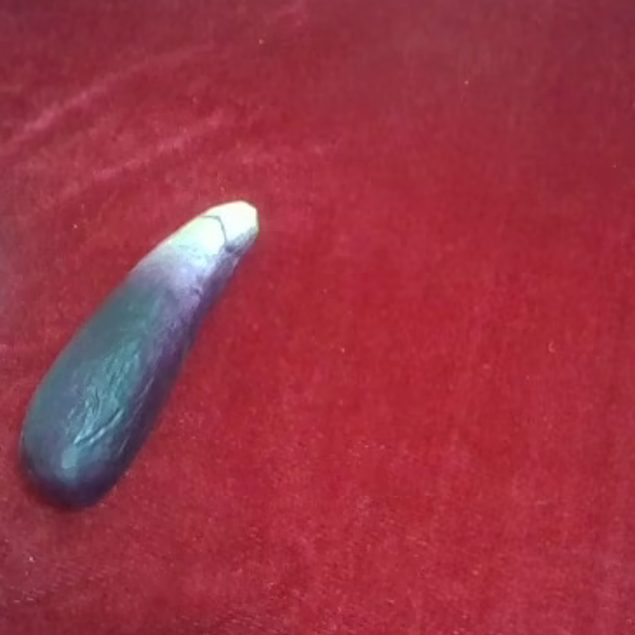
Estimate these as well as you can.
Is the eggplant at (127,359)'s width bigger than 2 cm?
Yep.
